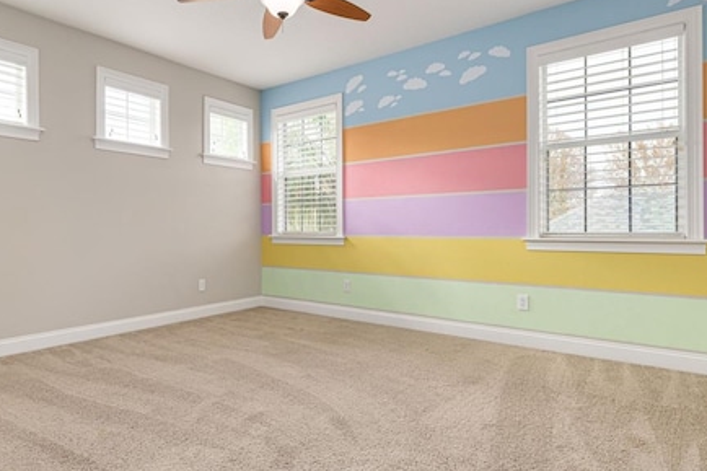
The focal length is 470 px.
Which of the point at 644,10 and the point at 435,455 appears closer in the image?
the point at 435,455

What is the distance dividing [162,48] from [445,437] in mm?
4124

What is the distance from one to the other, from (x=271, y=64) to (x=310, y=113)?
73cm

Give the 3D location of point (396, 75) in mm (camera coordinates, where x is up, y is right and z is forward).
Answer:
(1586, 405, 4774)

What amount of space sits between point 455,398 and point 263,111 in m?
4.23

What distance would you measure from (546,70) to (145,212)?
3.79 meters

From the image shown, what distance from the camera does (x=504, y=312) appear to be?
4.24 metres

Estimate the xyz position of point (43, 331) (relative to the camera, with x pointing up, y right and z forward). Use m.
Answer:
(-0.80, -2.57, 3.67)

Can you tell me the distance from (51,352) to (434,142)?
12.3 feet

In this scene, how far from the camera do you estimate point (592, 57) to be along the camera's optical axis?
3823 mm

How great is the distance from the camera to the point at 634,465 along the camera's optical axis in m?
2.15

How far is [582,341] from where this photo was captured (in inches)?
153

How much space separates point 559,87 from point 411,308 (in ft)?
7.56

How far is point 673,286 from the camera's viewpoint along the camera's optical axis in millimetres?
3568

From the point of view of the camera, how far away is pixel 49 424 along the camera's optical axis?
2269 millimetres

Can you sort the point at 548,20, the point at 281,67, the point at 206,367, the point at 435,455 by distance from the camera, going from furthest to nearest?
the point at 281,67
the point at 548,20
the point at 206,367
the point at 435,455

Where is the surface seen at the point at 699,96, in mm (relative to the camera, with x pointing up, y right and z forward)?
(925, 2277, 3435)

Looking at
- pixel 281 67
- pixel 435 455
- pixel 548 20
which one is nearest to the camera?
pixel 435 455

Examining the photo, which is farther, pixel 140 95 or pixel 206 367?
pixel 140 95

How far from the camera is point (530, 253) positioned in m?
4.10

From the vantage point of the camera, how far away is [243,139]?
223 inches

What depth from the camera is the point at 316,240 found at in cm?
541
